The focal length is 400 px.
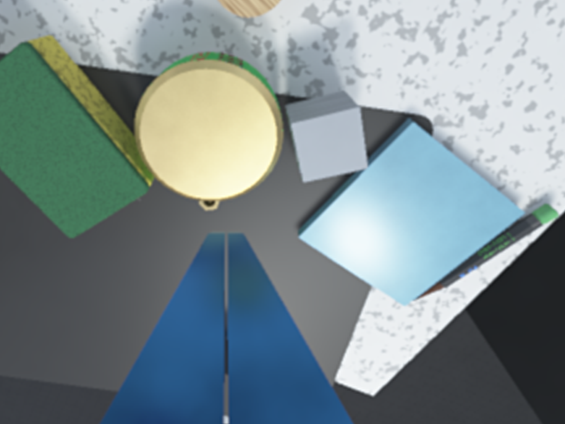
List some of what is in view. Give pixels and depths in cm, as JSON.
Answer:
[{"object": "cube", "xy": [327, 136], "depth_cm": 22.2}, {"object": "pencil", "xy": [496, 246], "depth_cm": 30.7}, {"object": "tile", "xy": [408, 216], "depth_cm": 28.9}, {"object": "sponge", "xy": [54, 135], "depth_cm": 20.7}, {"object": "can", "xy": [209, 127], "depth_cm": 21.4}]

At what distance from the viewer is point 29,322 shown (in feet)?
1.063

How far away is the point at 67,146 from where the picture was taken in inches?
8.33

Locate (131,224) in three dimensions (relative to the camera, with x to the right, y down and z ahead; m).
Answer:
(-0.113, 0.008, 0.282)

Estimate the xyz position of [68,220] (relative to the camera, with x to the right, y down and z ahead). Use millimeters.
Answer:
(-138, 5, 237)

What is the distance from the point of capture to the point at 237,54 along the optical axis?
0.229 metres

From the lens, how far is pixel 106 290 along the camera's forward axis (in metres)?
0.312

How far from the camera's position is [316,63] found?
0.778 ft

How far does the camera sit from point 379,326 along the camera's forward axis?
353mm

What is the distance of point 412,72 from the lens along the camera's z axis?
246 mm

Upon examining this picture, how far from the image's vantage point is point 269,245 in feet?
0.989
